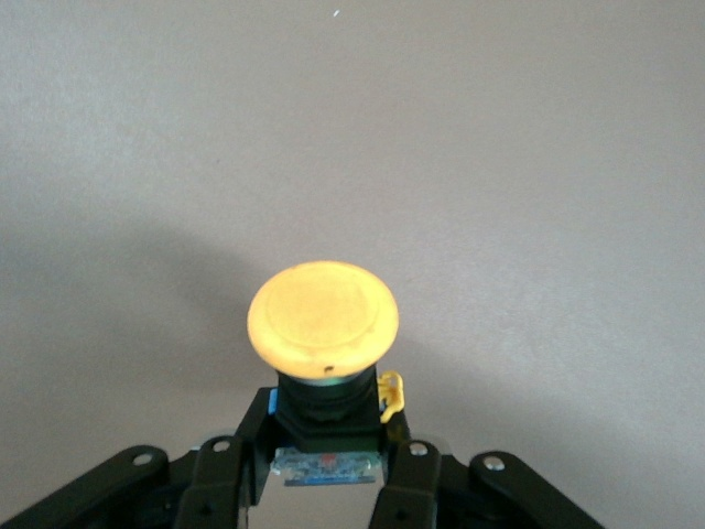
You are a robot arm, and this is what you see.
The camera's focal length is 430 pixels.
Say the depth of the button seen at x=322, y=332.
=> About 10 cm
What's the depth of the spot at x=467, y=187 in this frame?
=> About 24 cm
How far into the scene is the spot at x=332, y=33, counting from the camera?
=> About 23 cm
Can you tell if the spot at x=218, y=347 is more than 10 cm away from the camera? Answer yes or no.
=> Yes
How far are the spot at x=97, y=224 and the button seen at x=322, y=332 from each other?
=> About 18 cm
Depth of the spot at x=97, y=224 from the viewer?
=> About 22 cm
